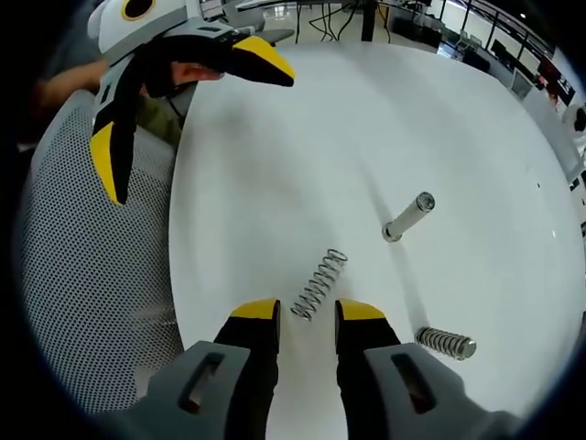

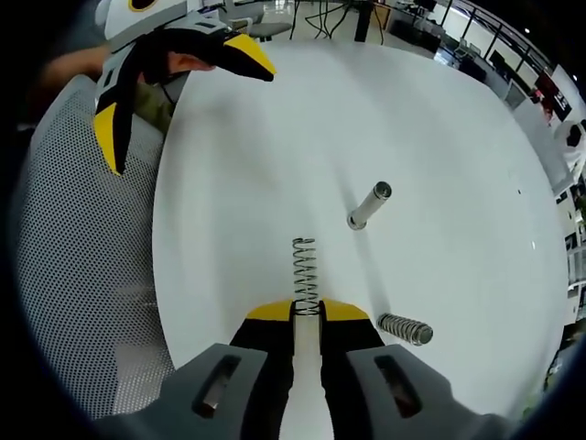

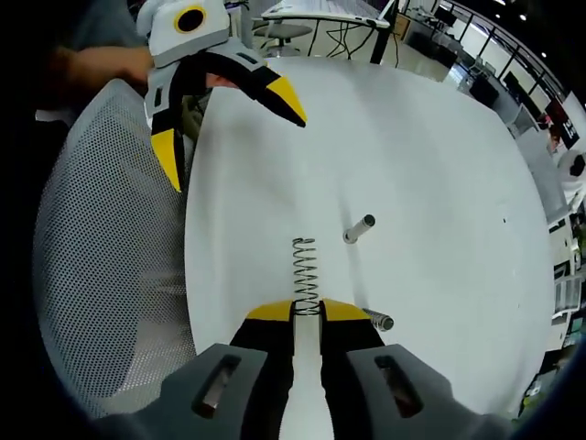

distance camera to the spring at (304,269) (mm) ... 199
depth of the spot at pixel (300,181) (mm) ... 239
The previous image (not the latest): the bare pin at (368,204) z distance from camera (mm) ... 127
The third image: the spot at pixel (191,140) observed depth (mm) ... 250
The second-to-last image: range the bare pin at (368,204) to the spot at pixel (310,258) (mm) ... 60
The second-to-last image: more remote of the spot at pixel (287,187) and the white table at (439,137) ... white table at (439,137)
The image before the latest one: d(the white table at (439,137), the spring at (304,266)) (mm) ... 265
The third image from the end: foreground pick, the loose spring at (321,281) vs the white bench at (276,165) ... loose spring
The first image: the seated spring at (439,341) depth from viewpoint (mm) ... 80
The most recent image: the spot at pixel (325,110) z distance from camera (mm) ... 293
